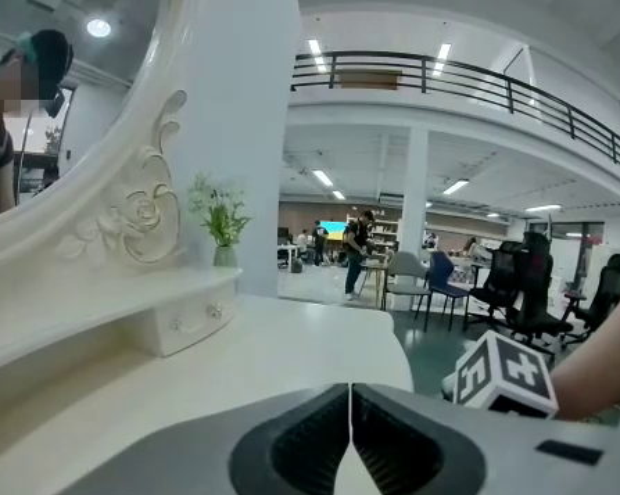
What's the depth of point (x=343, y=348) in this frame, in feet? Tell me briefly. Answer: Point (x=343, y=348) has a depth from the camera of 0.9 ft.
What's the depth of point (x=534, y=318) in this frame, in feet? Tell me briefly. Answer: Point (x=534, y=318) has a depth from the camera of 3.4 ft.
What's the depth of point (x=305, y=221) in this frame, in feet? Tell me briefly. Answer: Point (x=305, y=221) has a depth from the camera of 16.2 ft.
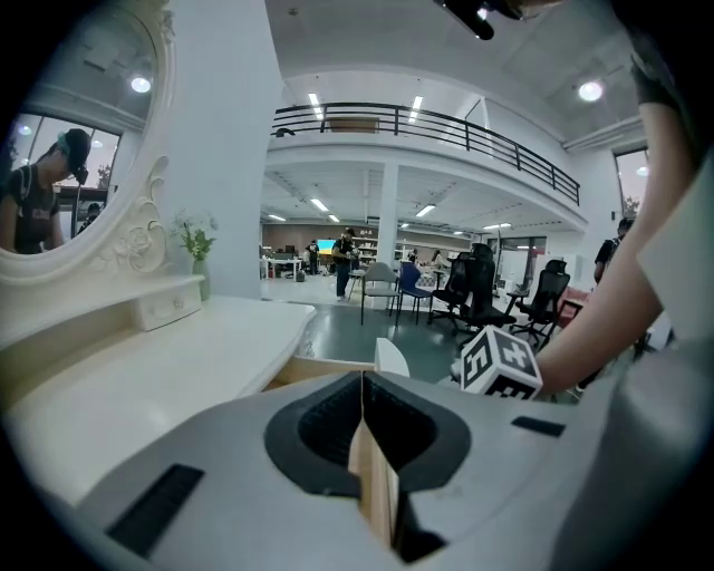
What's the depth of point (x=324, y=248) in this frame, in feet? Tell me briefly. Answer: Point (x=324, y=248) has a depth from the camera of 14.8 ft.
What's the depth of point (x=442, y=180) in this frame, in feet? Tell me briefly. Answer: Point (x=442, y=180) has a depth from the camera of 8.5 ft.
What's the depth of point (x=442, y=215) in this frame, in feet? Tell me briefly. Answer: Point (x=442, y=215) has a depth from the camera of 13.6 ft.
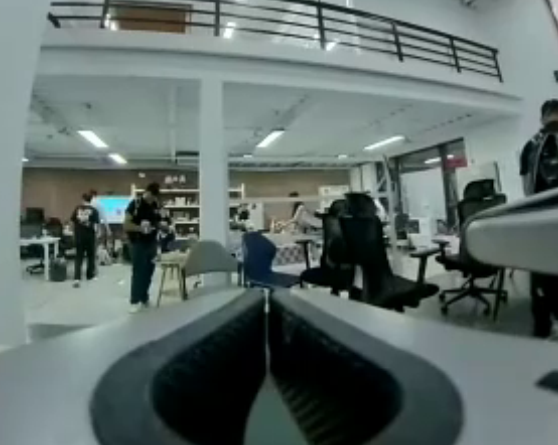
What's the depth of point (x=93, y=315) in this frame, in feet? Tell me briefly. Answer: Point (x=93, y=315) has a depth from the camera of 10.1 ft.
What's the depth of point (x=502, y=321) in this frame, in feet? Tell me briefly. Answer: Point (x=502, y=321) has a depth from the camera of 7.8 ft.
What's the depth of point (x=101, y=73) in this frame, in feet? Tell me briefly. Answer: Point (x=101, y=73) has a depth from the camera of 7.8 ft.
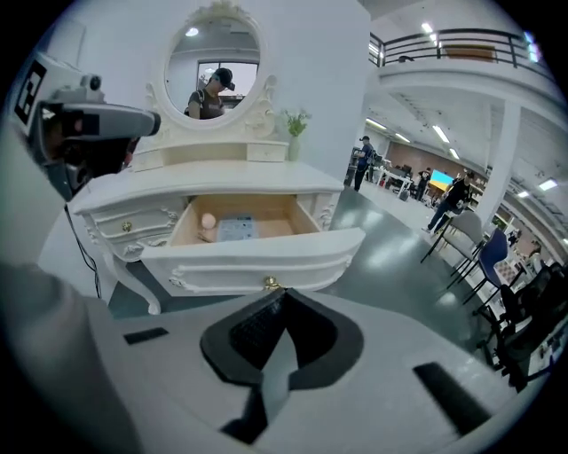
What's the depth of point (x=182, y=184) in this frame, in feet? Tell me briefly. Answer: Point (x=182, y=184) has a depth from the camera of 0.9 ft.
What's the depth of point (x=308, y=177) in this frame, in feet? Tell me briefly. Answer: Point (x=308, y=177) has a depth from the camera of 1.4 ft.
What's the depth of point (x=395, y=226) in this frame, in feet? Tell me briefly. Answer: Point (x=395, y=226) has a depth from the camera of 6.1 ft.
